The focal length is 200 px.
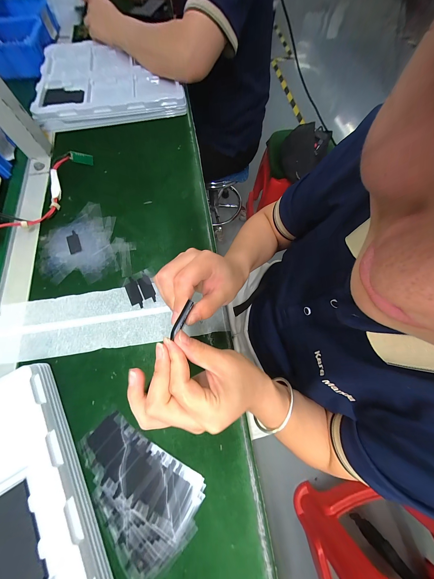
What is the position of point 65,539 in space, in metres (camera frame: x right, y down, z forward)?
(-0.149, 0.245, 0.198)

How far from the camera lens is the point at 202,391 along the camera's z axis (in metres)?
0.153

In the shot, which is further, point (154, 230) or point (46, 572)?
point (154, 230)

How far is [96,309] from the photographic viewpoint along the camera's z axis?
1.008ft

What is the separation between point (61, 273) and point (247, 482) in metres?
0.389

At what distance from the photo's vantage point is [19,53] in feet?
1.452

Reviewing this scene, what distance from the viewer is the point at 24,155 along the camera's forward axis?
39.7 centimetres

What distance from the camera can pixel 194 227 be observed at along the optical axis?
351 mm

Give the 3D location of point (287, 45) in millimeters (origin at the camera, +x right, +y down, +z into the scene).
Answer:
(571, -1966, 1632)

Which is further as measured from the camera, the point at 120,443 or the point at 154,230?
the point at 154,230

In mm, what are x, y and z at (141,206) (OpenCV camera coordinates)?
(-138, -152, 369)

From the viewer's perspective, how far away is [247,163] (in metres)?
0.804

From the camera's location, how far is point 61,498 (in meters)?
0.210

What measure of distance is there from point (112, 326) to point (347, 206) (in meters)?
0.338

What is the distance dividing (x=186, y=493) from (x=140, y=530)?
5.8cm

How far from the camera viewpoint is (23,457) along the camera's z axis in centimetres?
22.6

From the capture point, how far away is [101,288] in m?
0.318

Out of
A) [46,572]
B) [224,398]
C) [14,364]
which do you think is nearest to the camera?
[224,398]

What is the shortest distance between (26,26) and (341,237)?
851mm

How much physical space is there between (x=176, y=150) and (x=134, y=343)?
0.388 meters

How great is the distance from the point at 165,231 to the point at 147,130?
0.948 feet

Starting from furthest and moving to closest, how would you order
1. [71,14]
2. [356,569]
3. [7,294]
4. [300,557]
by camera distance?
[300,557], [71,14], [356,569], [7,294]

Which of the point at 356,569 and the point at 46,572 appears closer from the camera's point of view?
the point at 46,572
